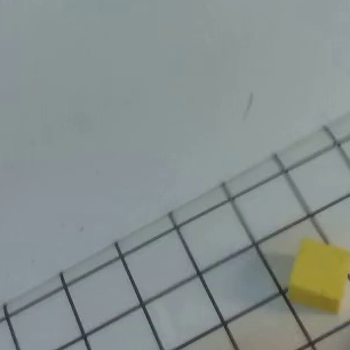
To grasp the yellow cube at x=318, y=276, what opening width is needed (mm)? about 38 millimeters
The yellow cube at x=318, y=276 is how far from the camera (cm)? about 50 centimeters
